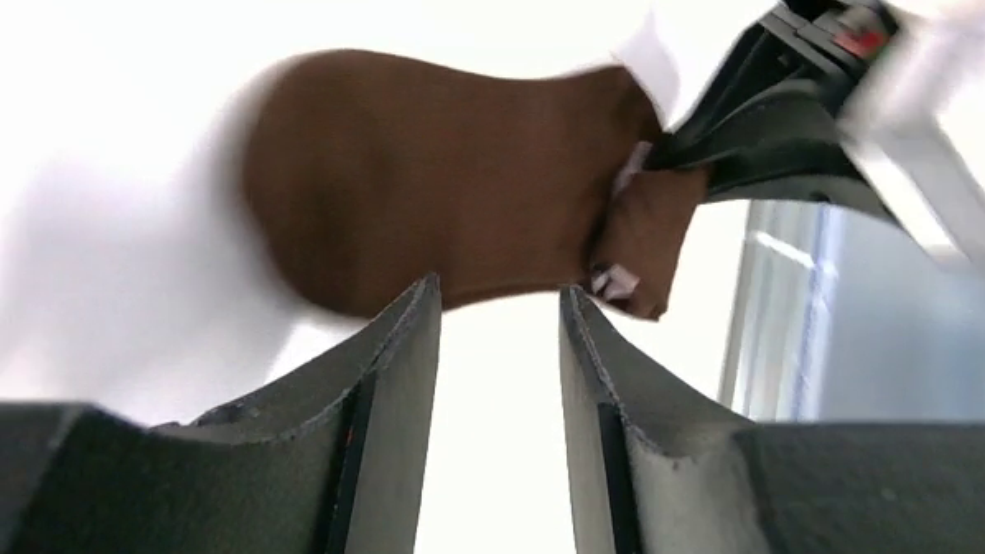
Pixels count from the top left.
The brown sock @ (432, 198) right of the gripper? No
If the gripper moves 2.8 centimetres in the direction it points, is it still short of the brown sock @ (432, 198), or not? Yes
